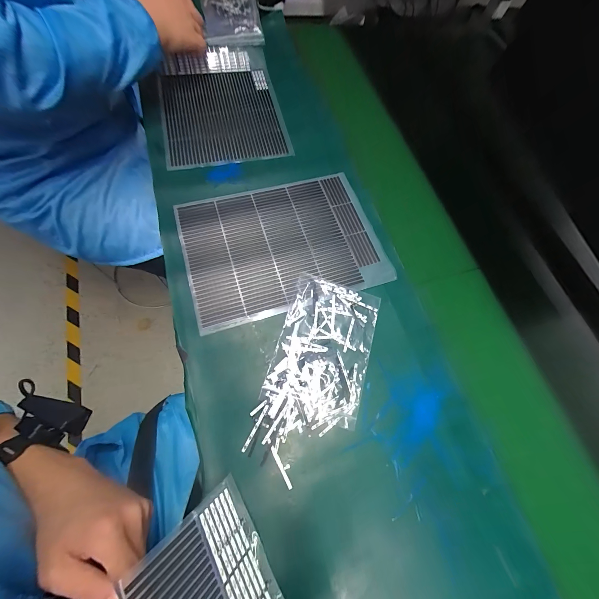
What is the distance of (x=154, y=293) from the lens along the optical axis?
105.5 centimetres

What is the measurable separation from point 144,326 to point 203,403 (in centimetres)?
85.6

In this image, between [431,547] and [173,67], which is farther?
[173,67]

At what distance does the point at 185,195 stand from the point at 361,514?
0.520 m

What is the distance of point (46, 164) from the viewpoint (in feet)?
1.625

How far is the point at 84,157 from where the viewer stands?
0.521 m

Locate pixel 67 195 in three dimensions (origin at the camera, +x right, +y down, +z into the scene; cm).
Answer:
(-46.4, -20.7, 53.0)

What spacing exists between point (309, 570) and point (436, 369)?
0.278 metres

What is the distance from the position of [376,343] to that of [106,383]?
1.014m

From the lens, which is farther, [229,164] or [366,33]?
[366,33]

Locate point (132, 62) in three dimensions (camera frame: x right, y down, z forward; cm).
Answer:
(-28.0, -39.9, 44.5)

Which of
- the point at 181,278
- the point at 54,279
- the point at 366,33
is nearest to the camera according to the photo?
the point at 181,278

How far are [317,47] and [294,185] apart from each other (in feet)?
2.135

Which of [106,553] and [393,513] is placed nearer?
[106,553]

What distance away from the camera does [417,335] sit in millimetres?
384

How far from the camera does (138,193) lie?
582 millimetres

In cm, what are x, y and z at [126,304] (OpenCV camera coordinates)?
(-68.7, 1.9, 105.0)

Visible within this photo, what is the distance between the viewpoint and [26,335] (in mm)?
976

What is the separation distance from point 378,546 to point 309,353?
8.95 inches

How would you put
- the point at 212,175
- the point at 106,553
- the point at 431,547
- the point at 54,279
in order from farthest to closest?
1. the point at 54,279
2. the point at 212,175
3. the point at 431,547
4. the point at 106,553

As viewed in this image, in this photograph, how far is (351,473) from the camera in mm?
323

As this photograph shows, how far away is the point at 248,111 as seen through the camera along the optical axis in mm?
586

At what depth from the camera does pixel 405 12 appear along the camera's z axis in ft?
2.713
